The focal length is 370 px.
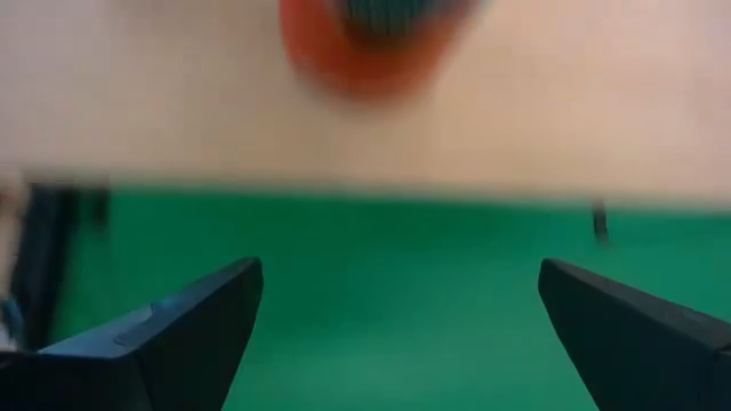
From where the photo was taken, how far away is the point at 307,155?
140mm

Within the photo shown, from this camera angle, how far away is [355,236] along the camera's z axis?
289 millimetres

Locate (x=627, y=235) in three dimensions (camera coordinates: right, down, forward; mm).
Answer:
(231, 24, 327)

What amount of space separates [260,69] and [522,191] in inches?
4.53

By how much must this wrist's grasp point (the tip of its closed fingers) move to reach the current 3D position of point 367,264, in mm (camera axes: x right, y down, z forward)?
(-11, 23, 176)

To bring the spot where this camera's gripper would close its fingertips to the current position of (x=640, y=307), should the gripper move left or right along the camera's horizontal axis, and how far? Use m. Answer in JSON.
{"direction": "right", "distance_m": 0.045}

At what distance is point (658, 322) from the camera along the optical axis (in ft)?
0.225

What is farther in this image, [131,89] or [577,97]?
[577,97]

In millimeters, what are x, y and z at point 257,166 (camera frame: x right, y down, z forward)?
(-41, -16, 135)

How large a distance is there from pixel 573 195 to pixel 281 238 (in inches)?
7.80

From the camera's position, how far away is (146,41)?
13.5cm

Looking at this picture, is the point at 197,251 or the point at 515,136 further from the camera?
the point at 197,251

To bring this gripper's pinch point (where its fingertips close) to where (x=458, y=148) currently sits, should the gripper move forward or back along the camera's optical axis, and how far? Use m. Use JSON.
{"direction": "forward", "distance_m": 0.041}

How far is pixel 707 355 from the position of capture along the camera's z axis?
0.060 m

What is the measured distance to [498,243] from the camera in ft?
1.004

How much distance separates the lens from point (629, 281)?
31.9 centimetres

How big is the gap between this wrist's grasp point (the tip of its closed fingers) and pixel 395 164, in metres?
0.051

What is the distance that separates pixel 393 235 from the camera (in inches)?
11.56

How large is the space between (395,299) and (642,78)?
0.203 m

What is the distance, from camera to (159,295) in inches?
10.14

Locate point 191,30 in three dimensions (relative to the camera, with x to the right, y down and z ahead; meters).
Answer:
(-0.067, -0.067, 0.138)

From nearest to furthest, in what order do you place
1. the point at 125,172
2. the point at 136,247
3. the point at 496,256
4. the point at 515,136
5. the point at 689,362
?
the point at 689,362 → the point at 125,172 → the point at 515,136 → the point at 136,247 → the point at 496,256

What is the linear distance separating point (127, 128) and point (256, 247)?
0.515 feet

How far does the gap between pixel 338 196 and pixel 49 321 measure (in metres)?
0.211

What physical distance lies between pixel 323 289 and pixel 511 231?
16.2cm

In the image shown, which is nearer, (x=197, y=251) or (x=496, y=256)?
(x=197, y=251)

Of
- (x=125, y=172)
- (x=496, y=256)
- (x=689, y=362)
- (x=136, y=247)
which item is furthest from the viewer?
(x=496, y=256)
